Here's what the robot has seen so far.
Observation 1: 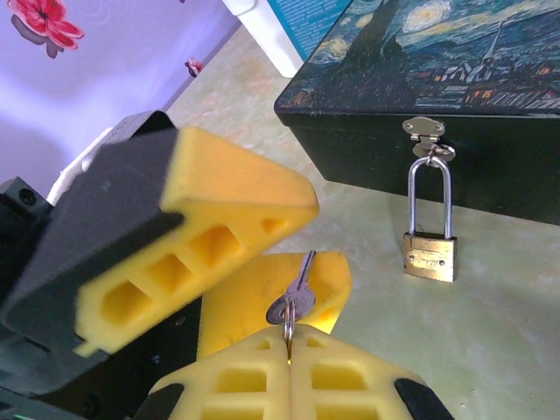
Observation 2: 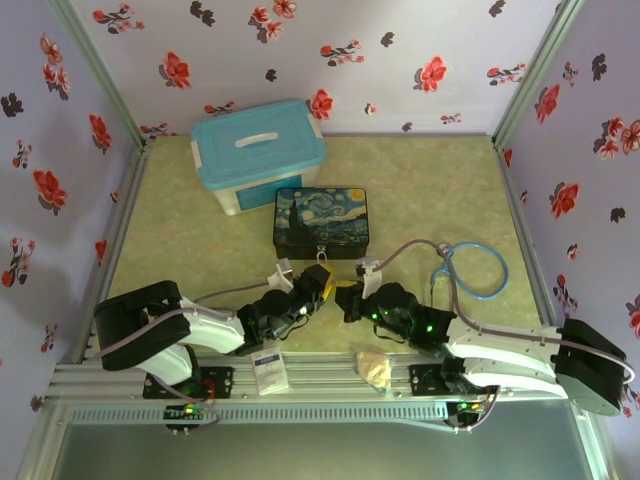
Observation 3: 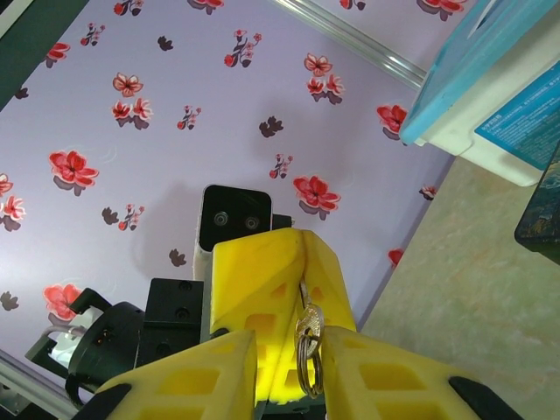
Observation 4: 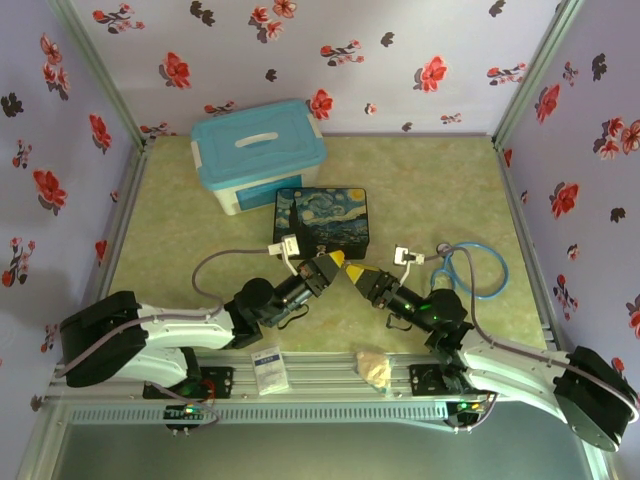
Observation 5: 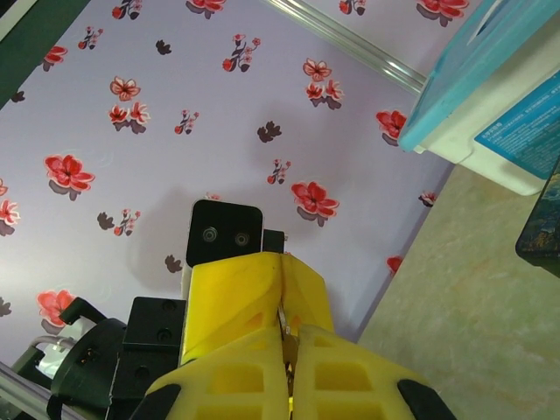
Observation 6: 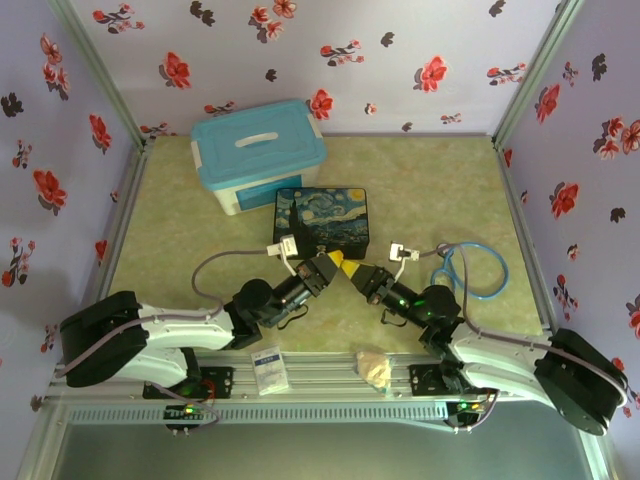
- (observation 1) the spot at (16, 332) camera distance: 6.5 cm
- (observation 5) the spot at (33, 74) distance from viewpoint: 78.6 cm
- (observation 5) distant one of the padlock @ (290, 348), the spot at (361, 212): The spot at (361, 212)
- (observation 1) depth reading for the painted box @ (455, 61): 18.4 cm
